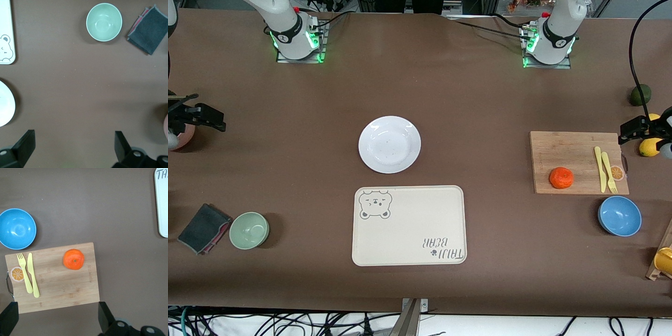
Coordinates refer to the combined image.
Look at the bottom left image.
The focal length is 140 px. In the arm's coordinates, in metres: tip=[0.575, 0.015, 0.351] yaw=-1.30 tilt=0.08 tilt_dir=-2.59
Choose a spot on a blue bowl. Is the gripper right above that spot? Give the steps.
Blue bowl: pixel (16, 228)
Spot straight below the gripper: (62, 254)
Offset right in the image ≈ -0.161 m
Offset up in the image ≈ 0.100 m
Image right, in the arm's axes = (cos(yaw), sin(yaw)) = (cos(-1.30), sin(-1.30)) = (0.267, -0.964)
Image up, in the arm's axes = (-sin(yaw), cos(yaw)) = (0.964, 0.267)
Move = offset right × image right + offset up × image up = -0.161 × (0.267, -0.964) + 0.100 × (0.964, 0.267) = (0.053, 0.182) m
New position = tip + move = (0.575, 0.015) + (0.053, 0.182) = (0.628, 0.197) m
Distance to move = √(0.053² + 0.182²) = 0.190 m
Lined up (within 0.02 m)? 0.190 ≥ 0.02, so no
